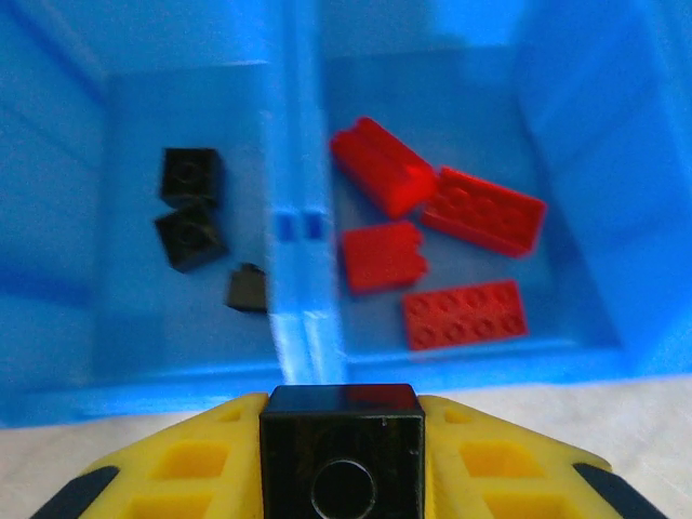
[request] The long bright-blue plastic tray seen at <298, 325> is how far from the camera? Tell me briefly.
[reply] I'd estimate 5.8 inches.
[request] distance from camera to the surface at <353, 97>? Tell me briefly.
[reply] Roughly 11.3 inches.
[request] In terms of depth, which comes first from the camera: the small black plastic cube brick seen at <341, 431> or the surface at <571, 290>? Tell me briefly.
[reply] It looks like the small black plastic cube brick seen at <341, 431> is nearer.
